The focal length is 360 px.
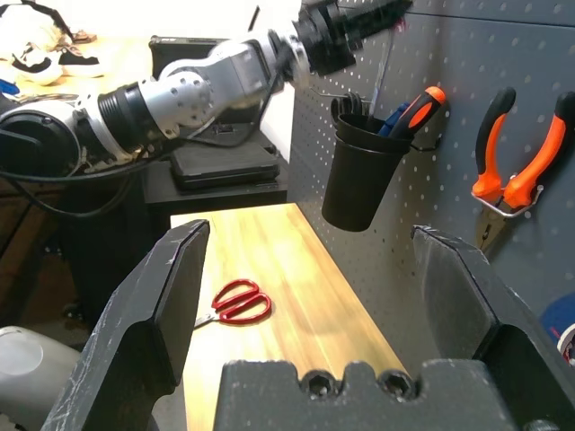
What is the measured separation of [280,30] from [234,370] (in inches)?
12.74

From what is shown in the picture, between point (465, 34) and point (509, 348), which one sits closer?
point (509, 348)

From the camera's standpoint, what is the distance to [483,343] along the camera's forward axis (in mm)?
81

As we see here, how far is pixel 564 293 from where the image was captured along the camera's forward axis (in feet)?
0.87

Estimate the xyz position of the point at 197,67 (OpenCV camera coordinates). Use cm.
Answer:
(-7.4, -13.2, 31.6)

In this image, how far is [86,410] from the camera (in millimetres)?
61

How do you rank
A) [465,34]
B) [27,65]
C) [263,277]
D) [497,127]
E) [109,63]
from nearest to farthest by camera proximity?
[497,127] → [465,34] → [263,277] → [27,65] → [109,63]

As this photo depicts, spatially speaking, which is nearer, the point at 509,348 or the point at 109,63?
the point at 509,348

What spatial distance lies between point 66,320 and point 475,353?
1.46m

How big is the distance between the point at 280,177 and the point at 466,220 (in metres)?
0.89

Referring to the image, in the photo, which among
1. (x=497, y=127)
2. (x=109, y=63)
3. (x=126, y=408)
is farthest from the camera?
(x=109, y=63)

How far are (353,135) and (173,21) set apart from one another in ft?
5.96

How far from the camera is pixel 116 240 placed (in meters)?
1.02

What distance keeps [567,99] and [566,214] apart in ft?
0.27

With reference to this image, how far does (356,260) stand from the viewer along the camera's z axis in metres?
0.59

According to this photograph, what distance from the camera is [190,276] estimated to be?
10.4 cm

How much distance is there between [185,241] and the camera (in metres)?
0.10

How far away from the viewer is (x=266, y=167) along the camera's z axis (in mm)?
1161

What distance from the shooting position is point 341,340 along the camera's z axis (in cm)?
51.8

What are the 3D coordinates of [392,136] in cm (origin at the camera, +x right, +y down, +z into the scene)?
(11.7, -8.4, 37.0)

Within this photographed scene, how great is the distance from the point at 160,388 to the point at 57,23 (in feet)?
6.65

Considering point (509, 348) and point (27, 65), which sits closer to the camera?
point (509, 348)

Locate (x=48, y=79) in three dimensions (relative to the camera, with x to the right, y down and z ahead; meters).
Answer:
(-0.841, -0.497, 1.283)
